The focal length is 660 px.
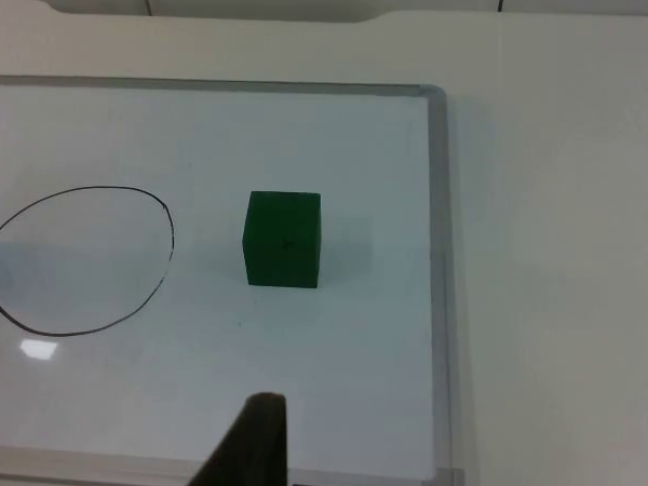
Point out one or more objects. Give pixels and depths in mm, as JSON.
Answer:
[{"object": "green cube", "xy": [283, 239], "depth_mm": 424}, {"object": "circle", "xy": [78, 259], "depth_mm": 488}]

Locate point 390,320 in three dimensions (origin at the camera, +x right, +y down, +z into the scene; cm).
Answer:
(4.5, 5.2, 44.4)

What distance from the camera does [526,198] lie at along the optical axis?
20.42 inches

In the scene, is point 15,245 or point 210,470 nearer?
point 210,470

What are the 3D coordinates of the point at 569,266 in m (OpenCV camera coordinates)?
(0.174, 0.017, 0.473)

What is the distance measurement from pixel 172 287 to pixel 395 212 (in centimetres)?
17.8

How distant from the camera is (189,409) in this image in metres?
0.40

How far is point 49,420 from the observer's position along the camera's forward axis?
1.325 ft

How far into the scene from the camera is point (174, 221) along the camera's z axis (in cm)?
51.0

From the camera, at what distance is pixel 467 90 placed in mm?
612

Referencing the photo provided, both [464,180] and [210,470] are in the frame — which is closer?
[210,470]

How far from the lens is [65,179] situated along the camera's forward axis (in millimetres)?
547

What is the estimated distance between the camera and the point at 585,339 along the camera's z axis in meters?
0.43

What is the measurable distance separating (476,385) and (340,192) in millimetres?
190

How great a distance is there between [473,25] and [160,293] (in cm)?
43.0

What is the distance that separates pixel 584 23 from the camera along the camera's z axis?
0.68 metres

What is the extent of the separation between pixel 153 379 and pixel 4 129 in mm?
314

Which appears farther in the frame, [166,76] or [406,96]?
[166,76]
